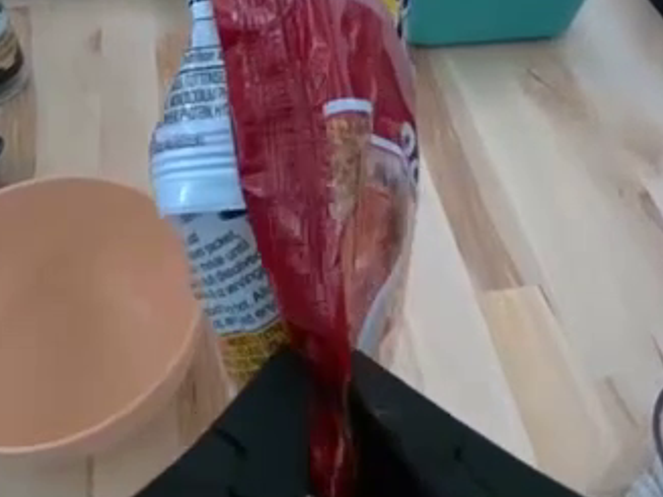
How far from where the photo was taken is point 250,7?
3.46 inches

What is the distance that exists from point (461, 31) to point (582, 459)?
31.8 cm

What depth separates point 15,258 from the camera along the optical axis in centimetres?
33.9

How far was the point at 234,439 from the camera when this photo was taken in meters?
0.070

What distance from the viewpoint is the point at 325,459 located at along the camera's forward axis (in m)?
0.092

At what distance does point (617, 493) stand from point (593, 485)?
0.037 ft

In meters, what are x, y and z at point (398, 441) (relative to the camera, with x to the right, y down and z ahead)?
(0.007, 0.021, 0.071)

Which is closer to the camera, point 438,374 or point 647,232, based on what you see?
point 438,374

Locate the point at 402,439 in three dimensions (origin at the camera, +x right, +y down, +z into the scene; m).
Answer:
(0.007, 0.021, 0.072)

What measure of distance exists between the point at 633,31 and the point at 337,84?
528mm

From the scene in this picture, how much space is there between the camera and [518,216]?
427 mm

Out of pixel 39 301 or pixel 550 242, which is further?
pixel 550 242

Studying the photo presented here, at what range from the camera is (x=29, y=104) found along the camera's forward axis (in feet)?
1.547

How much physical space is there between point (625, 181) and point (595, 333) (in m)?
0.121

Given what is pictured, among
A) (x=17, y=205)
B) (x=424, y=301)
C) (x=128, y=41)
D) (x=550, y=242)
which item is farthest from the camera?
(x=128, y=41)

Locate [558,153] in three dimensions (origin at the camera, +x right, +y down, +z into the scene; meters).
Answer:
(0.151, -0.064, 0.461)

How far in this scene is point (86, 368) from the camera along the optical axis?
33.7cm

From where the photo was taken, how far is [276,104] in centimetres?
8.8

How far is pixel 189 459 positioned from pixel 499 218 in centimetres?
38.1

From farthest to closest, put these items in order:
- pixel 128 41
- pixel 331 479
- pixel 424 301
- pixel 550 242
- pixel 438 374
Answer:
pixel 128 41 → pixel 550 242 → pixel 424 301 → pixel 438 374 → pixel 331 479

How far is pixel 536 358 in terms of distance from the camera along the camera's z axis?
1.209 feet

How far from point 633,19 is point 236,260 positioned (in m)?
0.551

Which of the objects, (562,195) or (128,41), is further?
(128,41)
